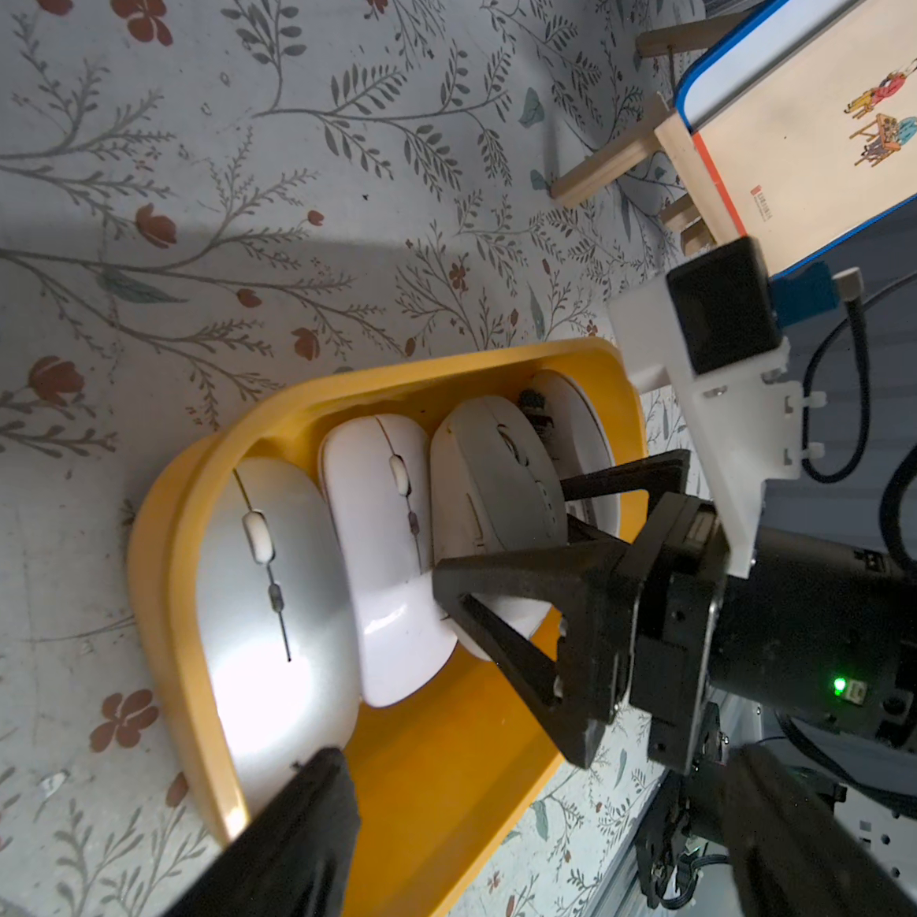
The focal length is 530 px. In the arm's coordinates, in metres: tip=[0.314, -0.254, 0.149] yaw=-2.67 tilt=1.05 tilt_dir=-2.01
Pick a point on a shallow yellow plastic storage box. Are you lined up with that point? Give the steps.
Shallow yellow plastic storage box: at (453, 756)
Spot straight below the gripper: (251, 679)
Error right in the picture ≈ 0.090 m
Error up in the picture ≈ -0.049 m
Picture right, in the arm's axes = (cos(yaw), sin(yaw)) = (cos(-2.67), sin(-2.67)) = (-0.891, -0.454)
Picture up, in the arm's axes = (-sin(yaw), cos(yaw)) = (0.454, -0.891)
Move = error right × picture right + error up × picture up = 0.090 × (-0.891, -0.454) + (-0.049) × (0.454, -0.891) = (-0.102, 0.003) m
Goal = tip + move = (0.314, -0.254) + (-0.102, 0.003) = (0.212, -0.251) m
Length of the move = √((-0.102)² + 0.003²) = 0.102 m
Lined up (within 0.02 m)? 0.102 ≥ 0.02, so no
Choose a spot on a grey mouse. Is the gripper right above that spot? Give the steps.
Grey mouse: at (269, 595)
Spot straight below the gripper: (251, 679)
Error right in the picture ≈ 0.005 m
Error up in the picture ≈ 0.022 m
Picture right, in the arm's axes = (cos(yaw), sin(yaw)) = (cos(-2.67), sin(-2.67)) = (-0.891, -0.454)
Picture up, in the arm's axes = (-sin(yaw), cos(yaw)) = (0.454, -0.891)
Move = error right × picture right + error up × picture up = 0.005 × (-0.891, -0.454) + 0.022 × (0.454, -0.891) = (0.006, -0.022) m
Goal = tip + move = (0.314, -0.254) + (0.006, -0.022) = (0.320, -0.276) m
Length of the move = √(0.006² + (-0.022)²) = 0.023 m
Lined up (within 0.02 m)? 0.023 ≥ 0.02, so no
